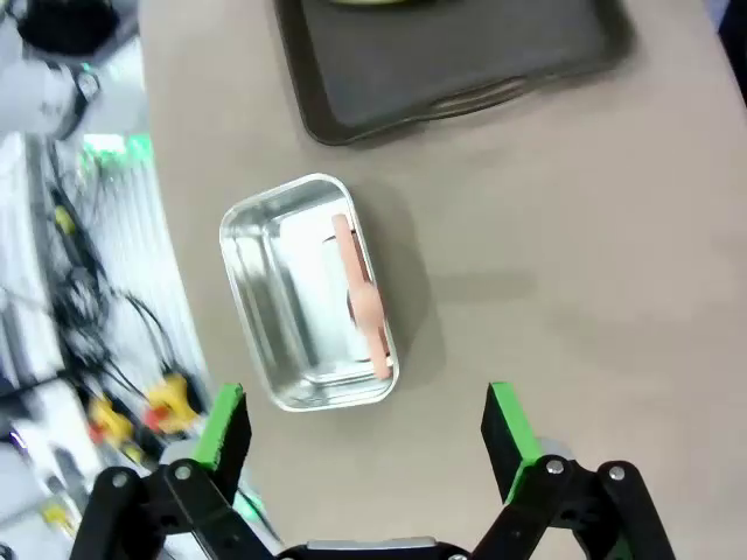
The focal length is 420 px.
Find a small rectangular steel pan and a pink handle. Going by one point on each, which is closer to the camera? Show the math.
Small rectangular steel pan: pixel (306, 292), depth ≈ 40.0 cm
Pink handle: pixel (364, 299), depth ≈ 31.5 cm
Comparison: 31.5 < 40.0
Closer: pink handle
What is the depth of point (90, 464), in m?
0.777
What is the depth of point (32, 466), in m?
0.927
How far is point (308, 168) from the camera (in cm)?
38.0
